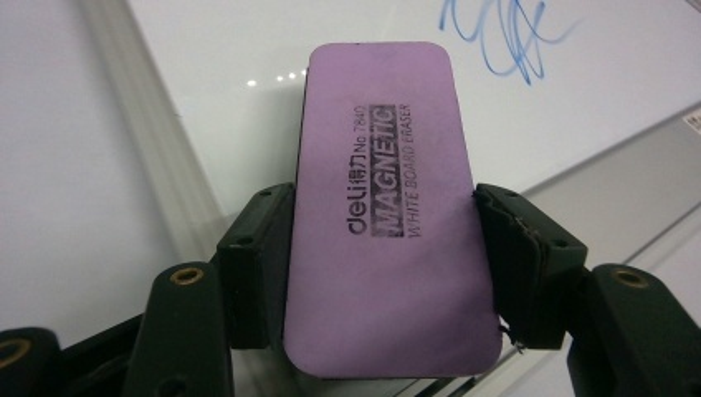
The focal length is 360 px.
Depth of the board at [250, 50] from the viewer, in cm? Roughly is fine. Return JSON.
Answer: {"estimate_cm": 17}
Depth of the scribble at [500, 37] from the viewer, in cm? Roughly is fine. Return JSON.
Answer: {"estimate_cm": 22}
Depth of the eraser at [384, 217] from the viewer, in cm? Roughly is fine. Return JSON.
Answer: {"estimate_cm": 9}
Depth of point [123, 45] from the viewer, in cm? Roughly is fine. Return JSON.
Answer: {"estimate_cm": 15}
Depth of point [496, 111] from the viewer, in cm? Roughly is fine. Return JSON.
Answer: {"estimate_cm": 19}
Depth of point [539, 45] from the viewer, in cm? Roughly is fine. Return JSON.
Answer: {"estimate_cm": 22}
